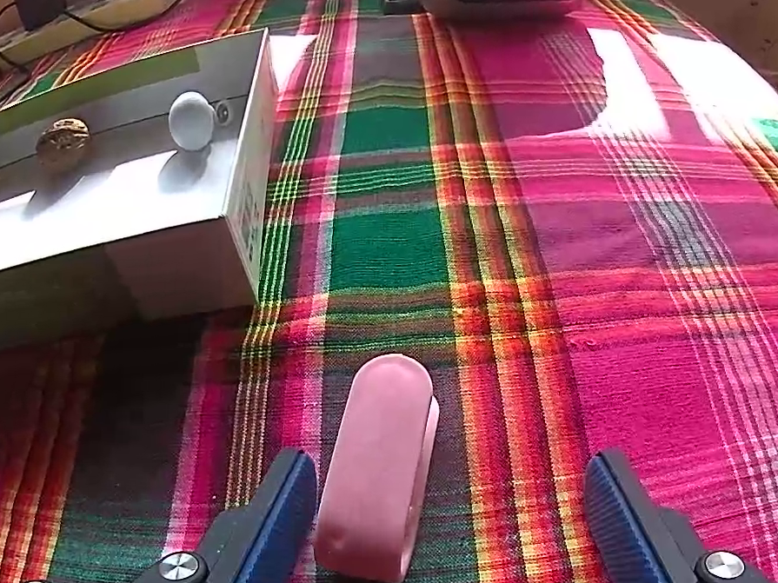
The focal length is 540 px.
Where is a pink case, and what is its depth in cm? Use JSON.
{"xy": [374, 486], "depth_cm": 10.2}
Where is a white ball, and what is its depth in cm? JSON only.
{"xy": [190, 113], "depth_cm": 19.4}
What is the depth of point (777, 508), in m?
0.114
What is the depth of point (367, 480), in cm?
10.2
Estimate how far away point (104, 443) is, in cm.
12.7
